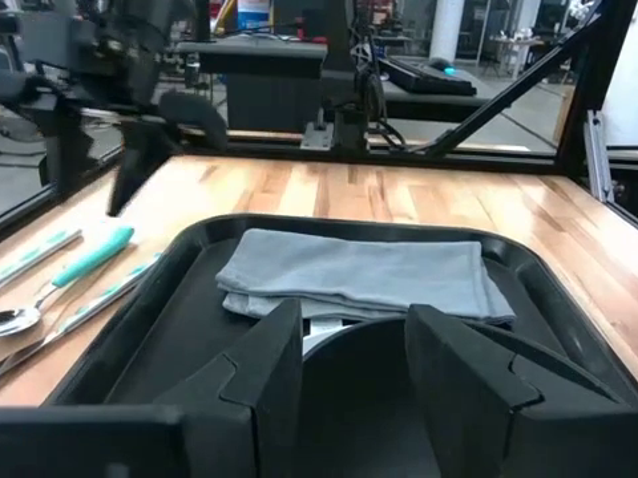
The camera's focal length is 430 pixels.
(1) Depth of the spot at (354, 416) from the viewer in millimetres?
Solution: 263 millimetres
(2) The spot at (278, 72) and the spot at (208, 259): which of them is farther from the lens?
Solution: The spot at (278, 72)
(3) Say which is nearer to the lens: the spot at (483, 449) or the spot at (28, 231).
Solution: The spot at (483, 449)
(4) Estimate the real-world distance between the spot at (588, 209) and the spot at (28, 231). Measure in millimetres.
Solution: 728 millimetres
(5) Order the spot at (297, 37) and the spot at (588, 209) by distance to the camera: which is closest?
Solution: The spot at (588, 209)
